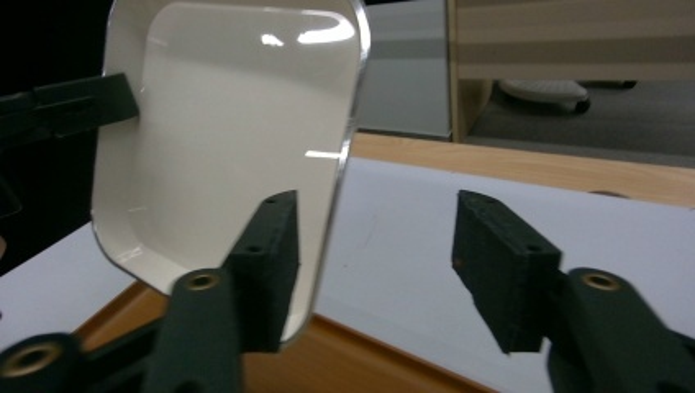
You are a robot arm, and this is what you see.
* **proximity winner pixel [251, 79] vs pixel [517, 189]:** pixel [251, 79]
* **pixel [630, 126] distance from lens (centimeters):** 144.1
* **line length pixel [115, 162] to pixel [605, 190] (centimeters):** 42.2
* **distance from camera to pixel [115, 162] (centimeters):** 20.2
